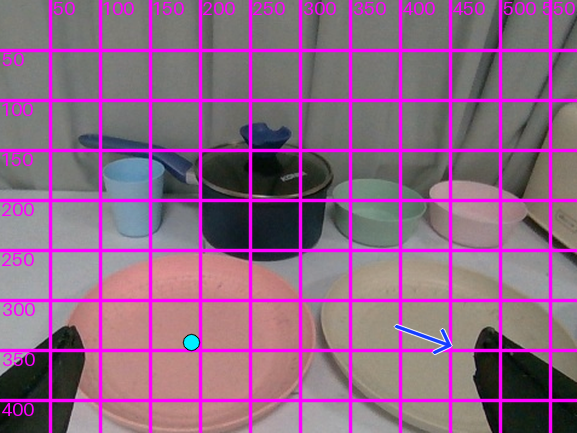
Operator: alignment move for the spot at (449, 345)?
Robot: Approximately 20.4 centimeters right and 25.3 centimeters down.
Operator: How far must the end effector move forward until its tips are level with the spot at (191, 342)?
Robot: I'd say 26.4 centimeters.
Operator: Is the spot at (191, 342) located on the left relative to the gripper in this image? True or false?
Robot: True.
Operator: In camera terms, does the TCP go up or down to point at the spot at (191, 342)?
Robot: Move down in the image.
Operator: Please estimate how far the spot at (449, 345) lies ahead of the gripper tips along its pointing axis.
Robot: About 26.1 centimeters, forward only.
